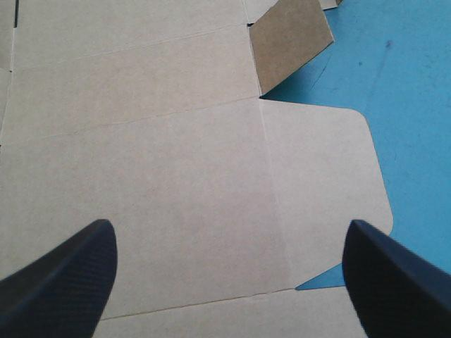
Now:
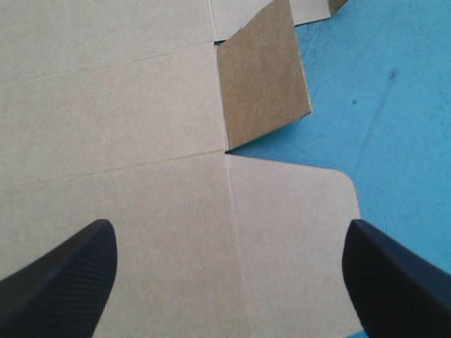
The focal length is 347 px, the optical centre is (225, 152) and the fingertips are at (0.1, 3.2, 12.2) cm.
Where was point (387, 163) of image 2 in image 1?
[390, 106]
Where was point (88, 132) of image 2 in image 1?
[143, 89]
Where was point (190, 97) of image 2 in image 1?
[228, 61]
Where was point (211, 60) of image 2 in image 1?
[245, 36]
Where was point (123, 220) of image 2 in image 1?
[172, 154]
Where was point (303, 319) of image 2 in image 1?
[330, 232]
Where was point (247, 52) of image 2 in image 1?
[276, 20]
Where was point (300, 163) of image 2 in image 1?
[321, 105]
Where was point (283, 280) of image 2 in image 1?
[311, 198]
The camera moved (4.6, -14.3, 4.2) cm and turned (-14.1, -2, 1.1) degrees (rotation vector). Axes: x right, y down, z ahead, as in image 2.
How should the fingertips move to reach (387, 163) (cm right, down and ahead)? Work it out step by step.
In image 1: (390, 106)
Lens distortion: small
With the camera's turn undone = (390, 106) rotated by (14.1, 2, -1.1) degrees = (415, 9)
Disparity in y = 9 - 163 = -154 px
Pixels from centre = 9 - 152 = -143 px
Depth = (focal length * move down - pixels from centre * move ahead) / disparity = (347 * (-14.3) - (-143) * 4.2) / (-154) = (-4962.1 - (-600.6)) / (-154) = -4361.5 / (-154) = 28.3 cm
Right of the camera = (x - centre x) * depth / focal length = (387 - 225) * 28.3 / 347 = 13.2 cm
Down from the camera = (y - centre y) * depth / focal length = (163 - 152) * 28.3 / 347 = 0.9 cm
Offset = (right, down, depth) - fingertips = (13.2, 0.9, 28.3) - (0.1, 3.2, 12.2) = (13.1, -2.3, 16.1) cm
Between the fingers? no
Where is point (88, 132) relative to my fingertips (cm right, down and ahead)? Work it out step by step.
In image 1: (143, 89)
Lens distortion: small
With the camera's turn undone = (143, 89) rotated by (14.1, 2, -1.1) degrees = (148, -3)
Disparity in y = -3 - 132 = -135 px
Pixels from centre = -3 - 152 = -155 px
Depth = (focal length * move down - pixels from centre * move ahead) / disparity = (347 * (-14.3) - (-155) * 4.2) / (-135) = (-4962.1 - (-651)) / (-135) = -4311.1 / (-135) = 31.9 cm
Right of the camera = (x - centre x) * depth / focal length = (88 - 225) * 31.9 / 347 = -12.6 cm
Down from the camera = (y - centre y) * depth / focal length = (132 - 152) * 31.9 / 347 = -1.8 cm
Offset = (right, down, depth) - fingertips = (-12.6, -1.8, 31.9) - (0.1, 3.2, 12.2) = (-12.7, -5.0, 19.7) cm
Between the fingers? no
